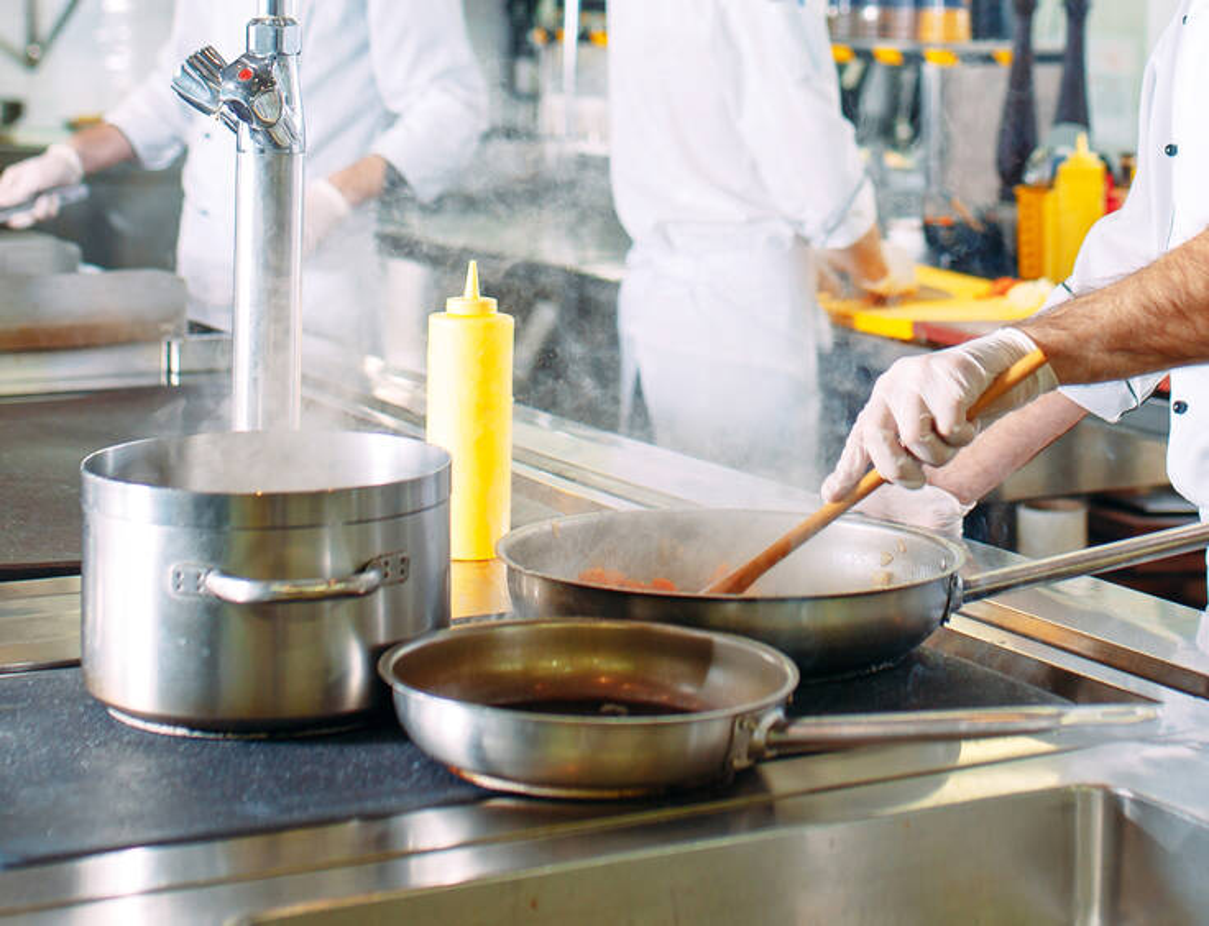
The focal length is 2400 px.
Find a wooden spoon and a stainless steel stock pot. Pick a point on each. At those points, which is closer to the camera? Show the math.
Wooden spoon: pixel (856, 495), depth ≈ 161.0 cm
Stainless steel stock pot: pixel (258, 573), depth ≈ 138.8 cm
Comparison: 138.8 < 161.0
Closer to the camera: stainless steel stock pot
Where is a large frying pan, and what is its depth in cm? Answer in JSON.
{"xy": [641, 705], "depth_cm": 143.5}
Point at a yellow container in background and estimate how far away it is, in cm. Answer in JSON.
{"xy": [473, 416], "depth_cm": 188.6}
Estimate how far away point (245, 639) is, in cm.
139.4
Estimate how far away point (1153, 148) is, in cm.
234.1
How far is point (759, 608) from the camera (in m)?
1.490
